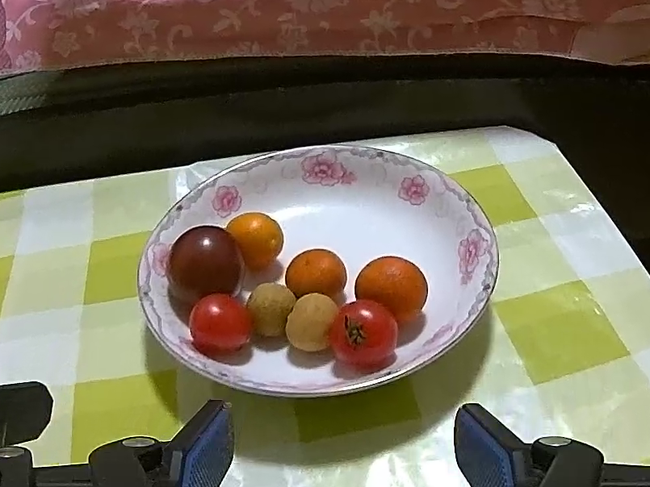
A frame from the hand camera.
> Should a centred tool travel towards or away from the right side of the frame to grab the plate at (473,251)?
(1) towards
(2) away from
1
> If x were measured leftward from the right edge, which of the red tomato at (220,323) and the image centre would have the higher x, the object or the centre?
(1) the object
(2) the centre
1
